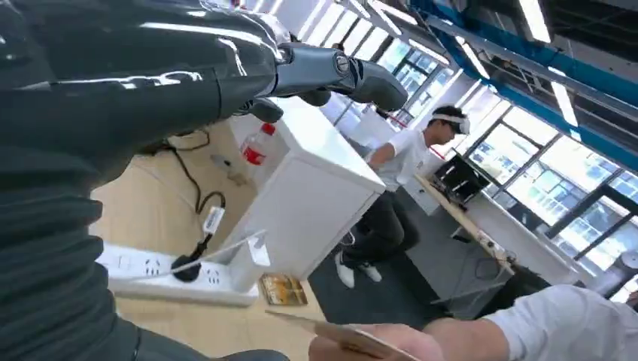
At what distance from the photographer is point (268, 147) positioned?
2.675 feet
